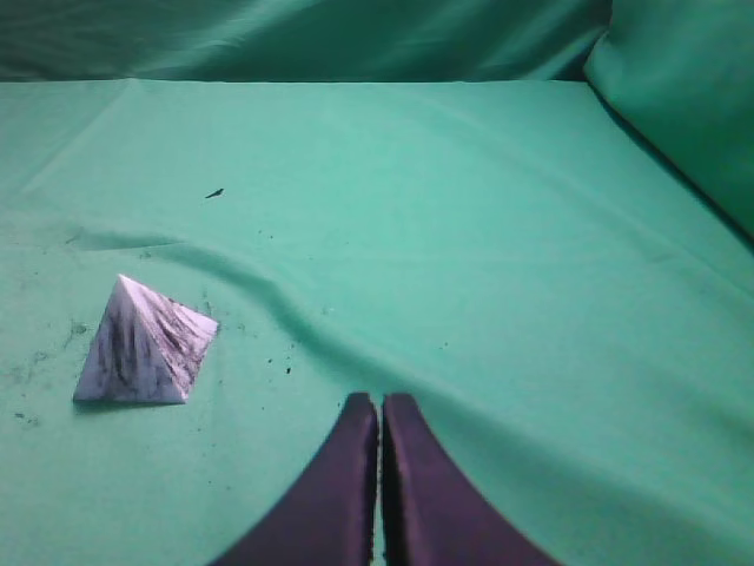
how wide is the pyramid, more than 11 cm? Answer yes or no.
no
